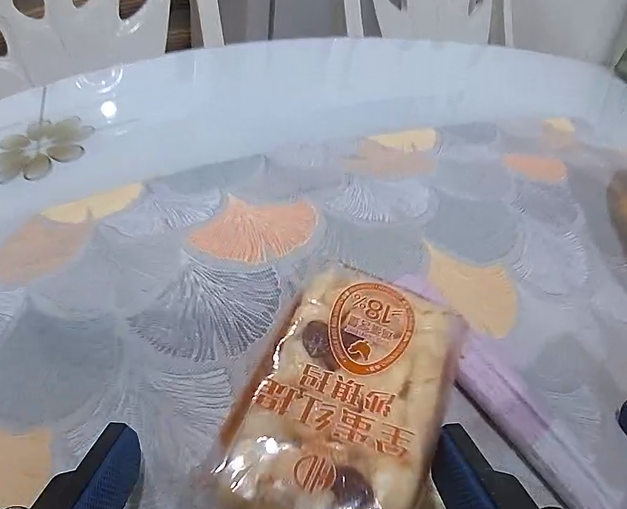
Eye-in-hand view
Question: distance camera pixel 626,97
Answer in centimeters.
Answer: 51.7 cm

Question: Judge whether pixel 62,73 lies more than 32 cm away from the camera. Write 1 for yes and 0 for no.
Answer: 1

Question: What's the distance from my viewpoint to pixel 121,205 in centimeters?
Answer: 19.5 cm

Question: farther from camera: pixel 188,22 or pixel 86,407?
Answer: pixel 188,22

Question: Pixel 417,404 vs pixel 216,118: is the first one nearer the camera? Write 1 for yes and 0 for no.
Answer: 1

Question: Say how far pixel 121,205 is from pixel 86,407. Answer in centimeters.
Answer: 10.6 cm

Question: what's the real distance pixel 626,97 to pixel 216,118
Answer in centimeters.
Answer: 61.6 cm

